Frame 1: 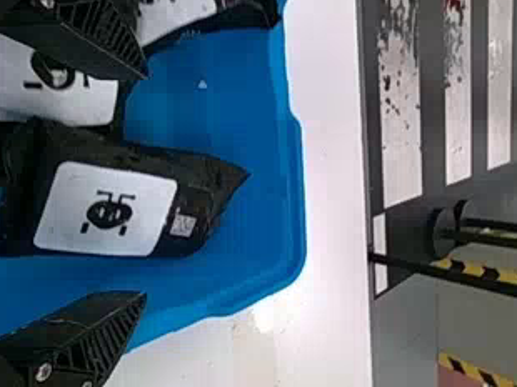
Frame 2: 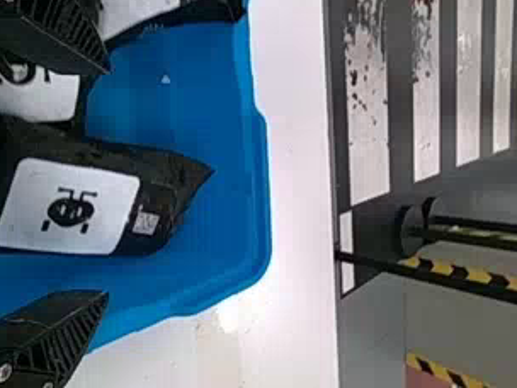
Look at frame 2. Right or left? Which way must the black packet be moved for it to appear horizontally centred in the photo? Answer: right
